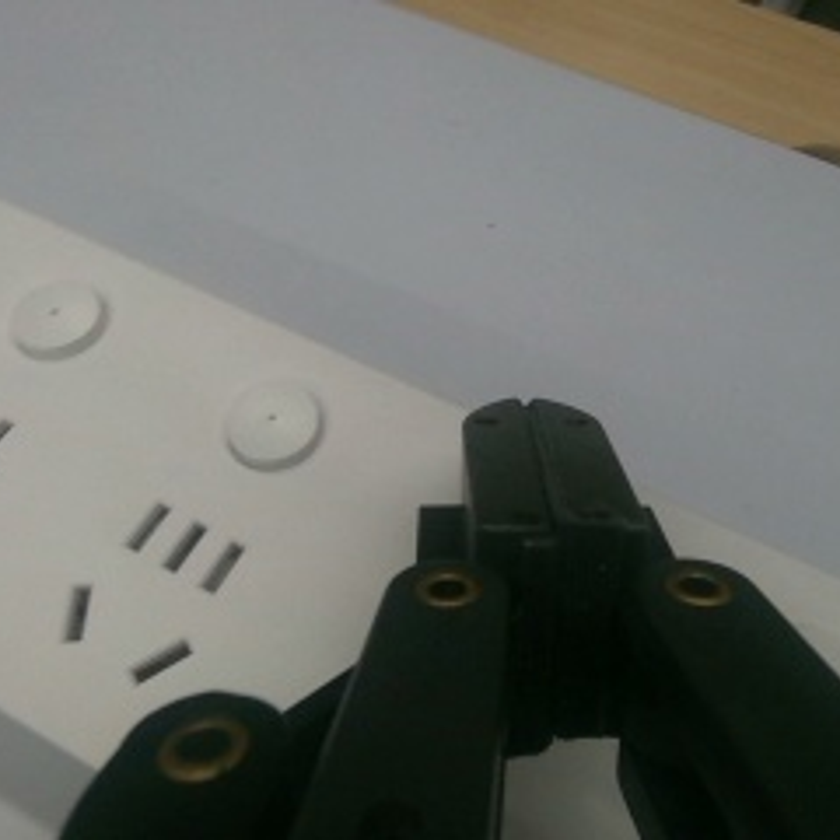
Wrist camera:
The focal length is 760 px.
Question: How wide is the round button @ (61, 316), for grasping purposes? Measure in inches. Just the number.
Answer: 0.6

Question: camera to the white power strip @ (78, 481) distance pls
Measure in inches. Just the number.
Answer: 4.3

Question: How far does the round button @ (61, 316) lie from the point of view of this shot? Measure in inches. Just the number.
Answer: 4.8

